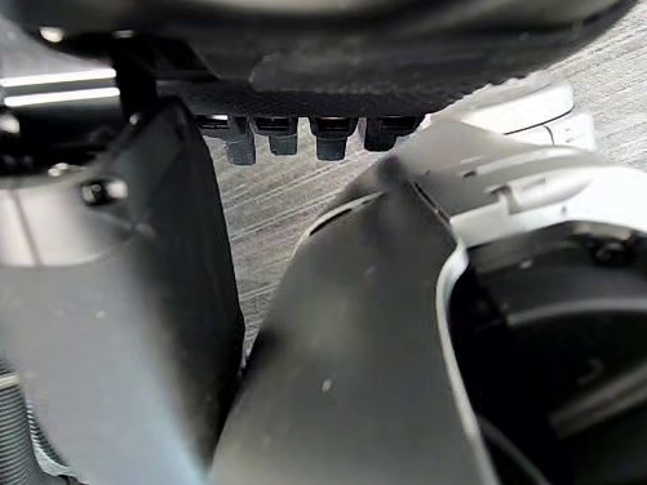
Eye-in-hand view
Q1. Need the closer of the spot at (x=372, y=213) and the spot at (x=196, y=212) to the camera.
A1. the spot at (x=196, y=212)

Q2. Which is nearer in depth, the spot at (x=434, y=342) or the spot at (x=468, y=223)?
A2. the spot at (x=434, y=342)

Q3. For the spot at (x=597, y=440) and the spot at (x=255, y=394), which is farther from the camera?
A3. the spot at (x=597, y=440)

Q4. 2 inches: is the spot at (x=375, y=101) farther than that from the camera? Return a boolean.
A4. true

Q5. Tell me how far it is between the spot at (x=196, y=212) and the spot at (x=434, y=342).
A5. 1.7 inches

